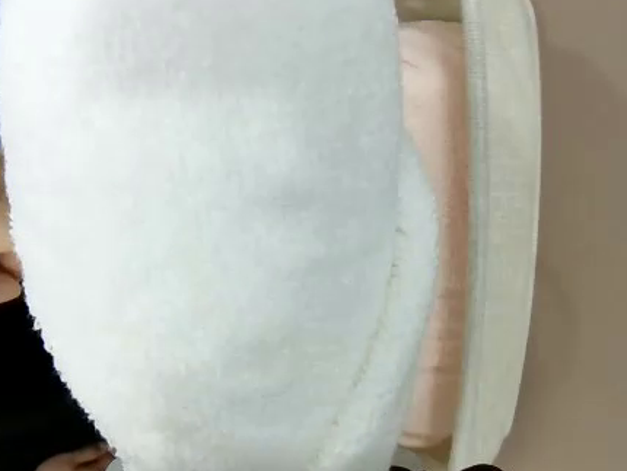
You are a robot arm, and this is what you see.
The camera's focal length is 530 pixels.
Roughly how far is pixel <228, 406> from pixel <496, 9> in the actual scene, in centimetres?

Just about 18.6 centimetres.

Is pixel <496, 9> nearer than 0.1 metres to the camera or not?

No.

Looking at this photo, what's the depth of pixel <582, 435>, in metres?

About 0.265 metres.

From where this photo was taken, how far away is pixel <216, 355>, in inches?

Around 2.9 inches.

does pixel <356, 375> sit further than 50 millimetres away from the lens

Yes.

